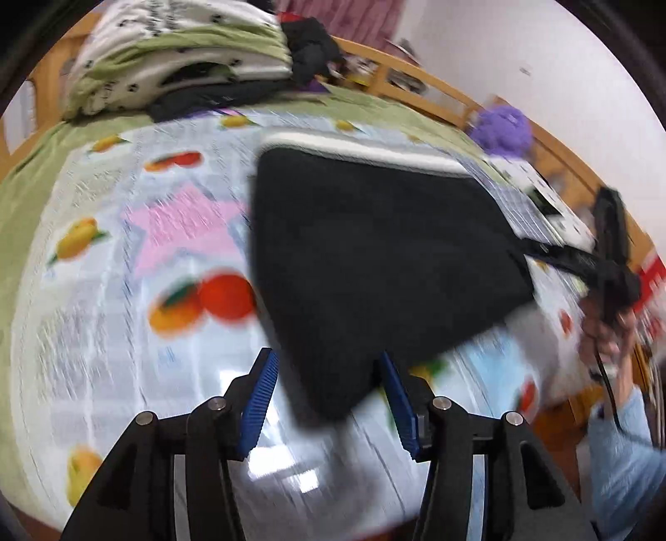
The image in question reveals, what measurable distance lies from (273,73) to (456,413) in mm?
718

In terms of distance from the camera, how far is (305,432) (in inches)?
5.62

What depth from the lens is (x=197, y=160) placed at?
28.3 cm

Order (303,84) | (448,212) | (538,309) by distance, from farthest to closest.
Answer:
(303,84) > (538,309) > (448,212)

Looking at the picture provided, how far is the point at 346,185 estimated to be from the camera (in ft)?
0.777

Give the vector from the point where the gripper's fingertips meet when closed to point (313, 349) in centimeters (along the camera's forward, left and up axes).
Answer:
(0.9, 0.8, 0.1)

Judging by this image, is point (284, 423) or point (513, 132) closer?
point (284, 423)

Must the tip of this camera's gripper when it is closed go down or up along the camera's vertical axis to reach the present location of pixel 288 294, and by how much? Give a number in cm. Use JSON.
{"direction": "up", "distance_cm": 3.1}

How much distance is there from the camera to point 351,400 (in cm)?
12.7

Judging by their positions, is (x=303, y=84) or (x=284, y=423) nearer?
(x=284, y=423)

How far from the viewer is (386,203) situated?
242 millimetres

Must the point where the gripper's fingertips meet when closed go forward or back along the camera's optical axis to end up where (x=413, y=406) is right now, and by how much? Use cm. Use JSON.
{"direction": "back", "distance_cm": 5.5}

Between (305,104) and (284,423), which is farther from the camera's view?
(305,104)

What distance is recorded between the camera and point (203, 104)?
0.393 metres

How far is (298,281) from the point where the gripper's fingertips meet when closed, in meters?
0.056

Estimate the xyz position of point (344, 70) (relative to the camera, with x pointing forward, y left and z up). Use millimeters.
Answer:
(1382, -120, 1631)

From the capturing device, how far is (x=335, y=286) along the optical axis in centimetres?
16.8

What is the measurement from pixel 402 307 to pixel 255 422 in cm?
12.7

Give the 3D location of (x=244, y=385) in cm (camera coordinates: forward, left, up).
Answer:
(8.5, 3.1, -3.5)

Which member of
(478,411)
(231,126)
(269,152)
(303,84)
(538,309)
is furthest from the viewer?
(303,84)

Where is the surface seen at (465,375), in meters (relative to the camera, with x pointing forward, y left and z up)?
(0.202, -0.127, -0.080)

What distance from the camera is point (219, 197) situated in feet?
0.824

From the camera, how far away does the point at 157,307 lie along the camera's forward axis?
6.20 inches

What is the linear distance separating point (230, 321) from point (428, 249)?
0.583ft

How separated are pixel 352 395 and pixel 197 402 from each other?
0.094 m

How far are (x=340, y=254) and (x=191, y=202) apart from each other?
17.4cm

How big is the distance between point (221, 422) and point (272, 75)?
70.5 centimetres
